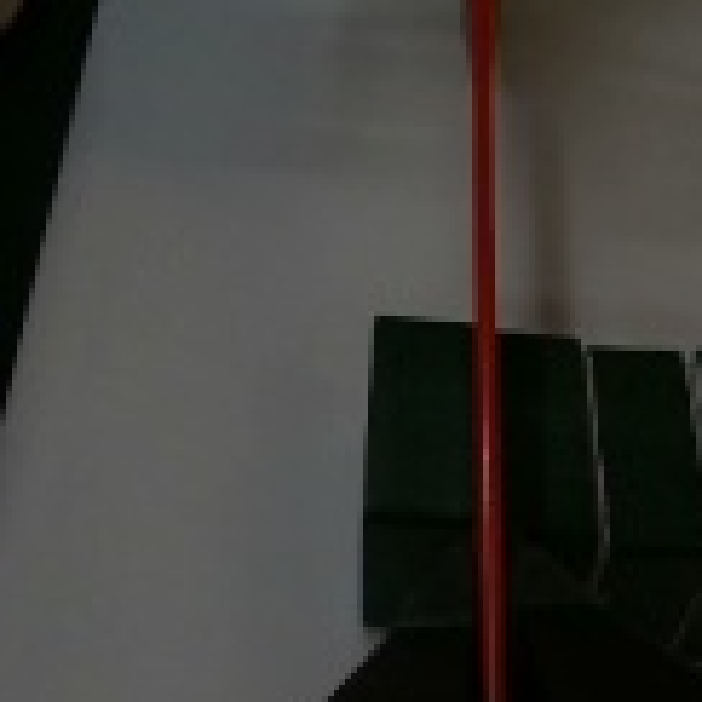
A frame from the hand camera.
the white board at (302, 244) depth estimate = 9.6 inches.
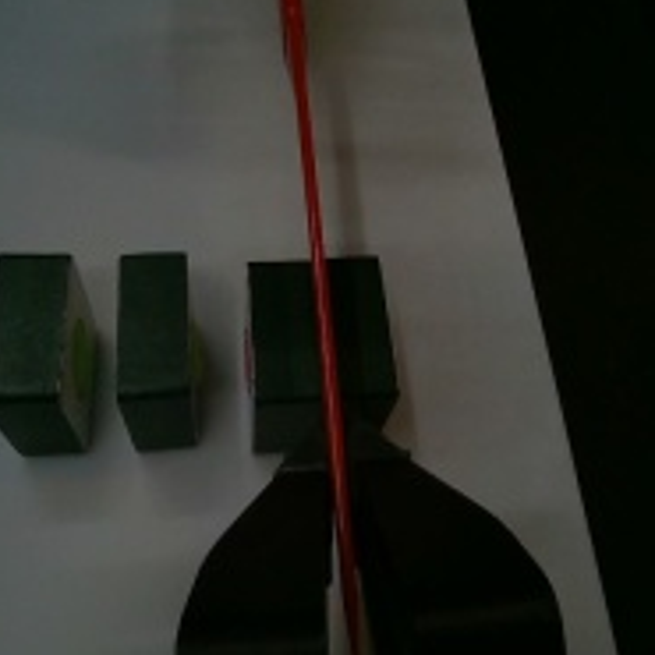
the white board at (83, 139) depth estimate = 8.4 inches.
